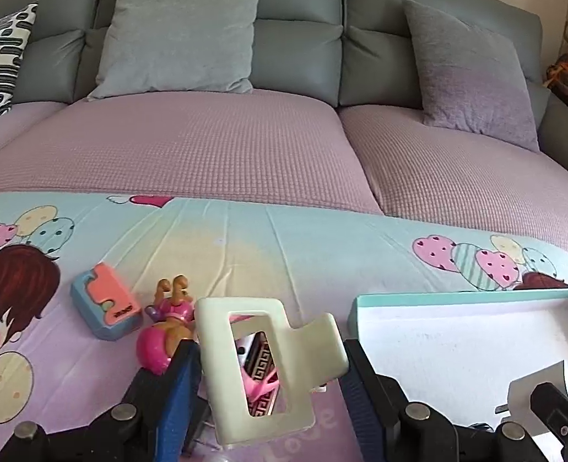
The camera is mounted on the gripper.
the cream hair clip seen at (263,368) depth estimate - 21 cm
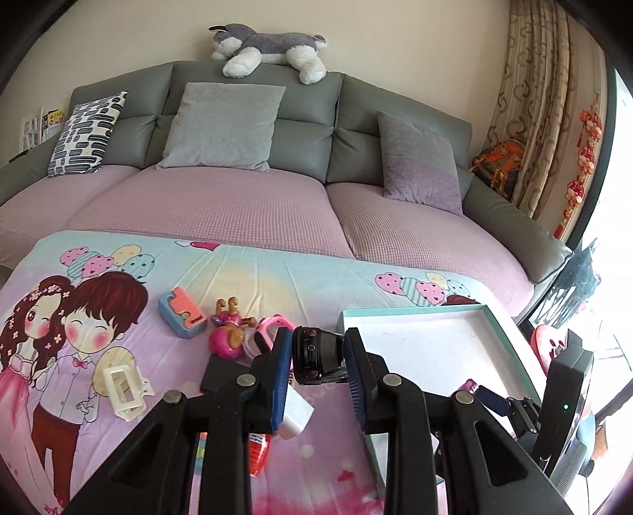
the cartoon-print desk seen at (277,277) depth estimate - 37 cm
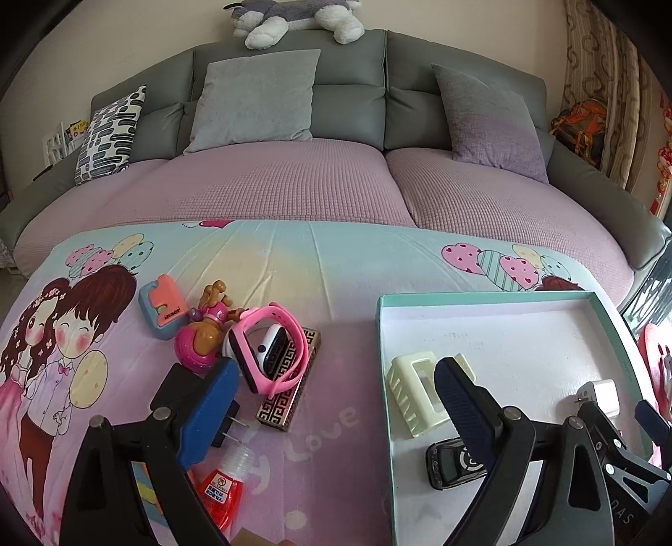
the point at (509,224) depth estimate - 38 cm
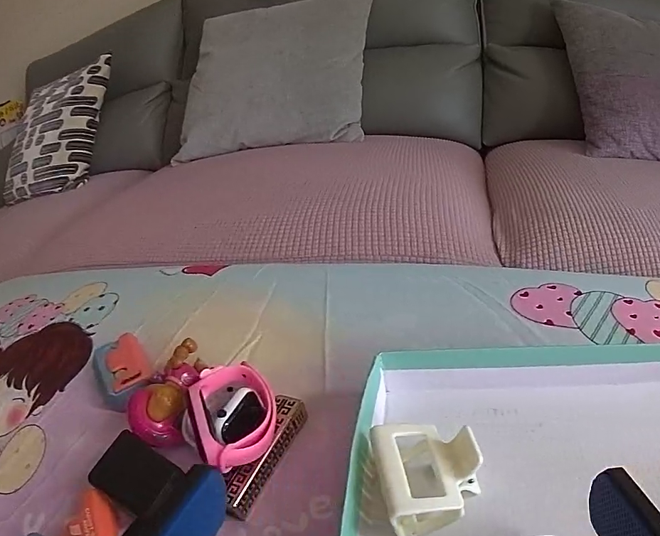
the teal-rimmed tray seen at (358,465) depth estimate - 19 cm
